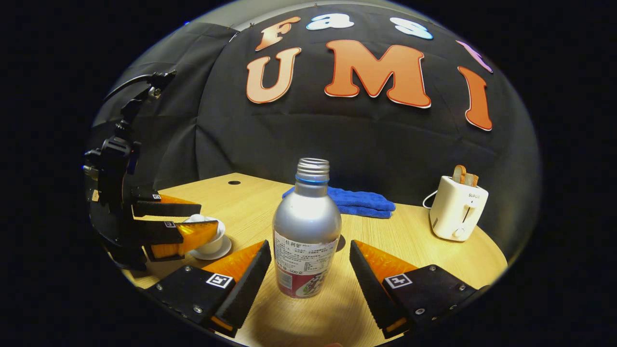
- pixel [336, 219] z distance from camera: 11cm
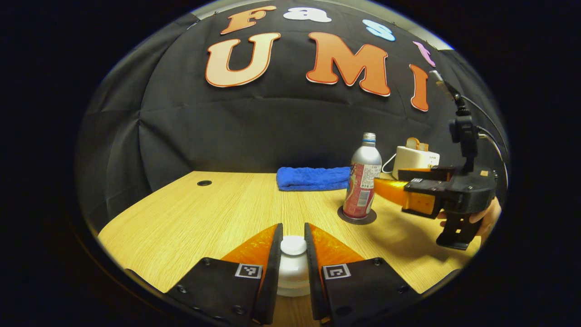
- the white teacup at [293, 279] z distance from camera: 8cm
